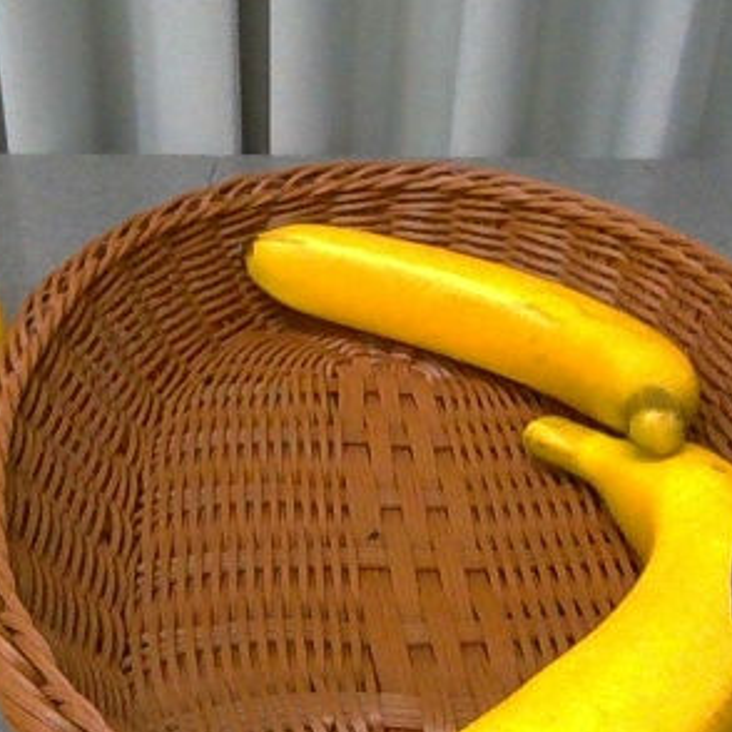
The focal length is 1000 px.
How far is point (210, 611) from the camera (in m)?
0.291
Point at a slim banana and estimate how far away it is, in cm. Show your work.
Location: (489, 314)
Endpoints: (268, 232), (695, 404)
Span in the image = sqrt((695 - 268)**2 + (404 - 232)**2) = 460 px
Actual span ~ 17.3 cm
Depth = focal length * actual span / span in the image = 1000 * 17.3 / 460 = 37.6 cm
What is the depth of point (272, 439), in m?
0.360
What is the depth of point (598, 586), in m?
0.297
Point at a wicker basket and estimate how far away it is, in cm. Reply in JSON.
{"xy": [257, 549], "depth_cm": 31.3}
